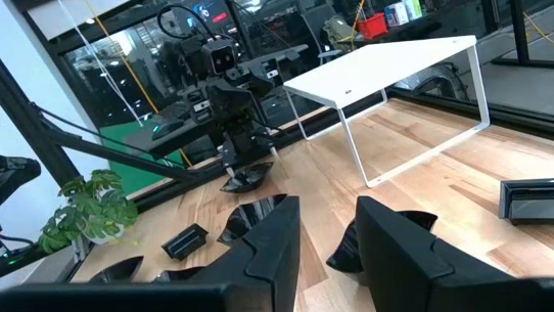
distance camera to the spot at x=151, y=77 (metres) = 3.661
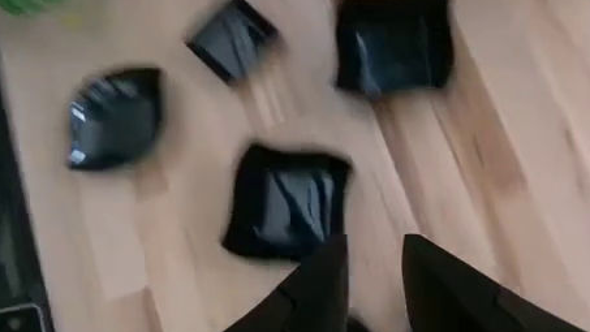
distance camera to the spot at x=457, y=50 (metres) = 0.327
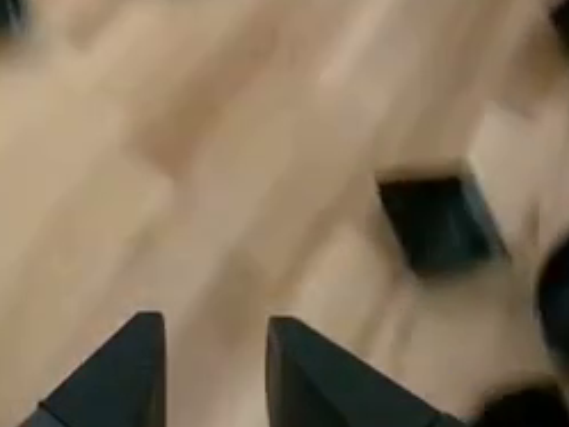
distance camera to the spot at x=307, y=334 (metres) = 0.101
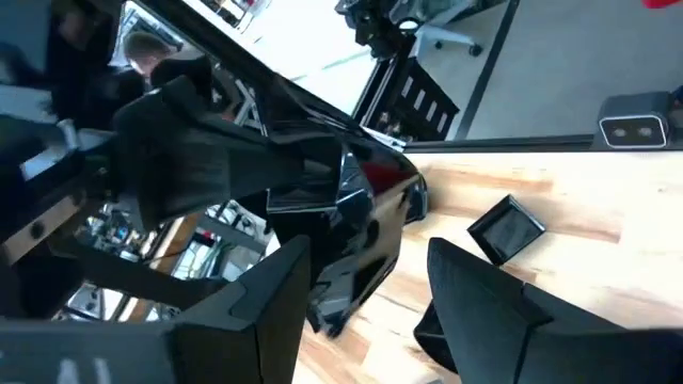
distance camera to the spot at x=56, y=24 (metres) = 0.138
